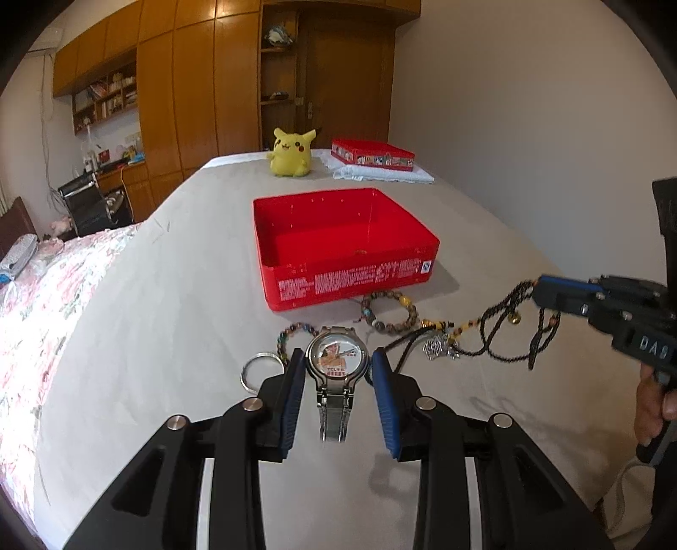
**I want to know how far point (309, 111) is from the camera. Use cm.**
221.5

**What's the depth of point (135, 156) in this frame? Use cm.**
171.8

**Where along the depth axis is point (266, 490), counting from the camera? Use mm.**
161

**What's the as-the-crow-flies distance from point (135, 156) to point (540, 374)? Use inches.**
120.1

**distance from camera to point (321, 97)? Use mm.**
2139

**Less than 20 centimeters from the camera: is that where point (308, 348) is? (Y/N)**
Y

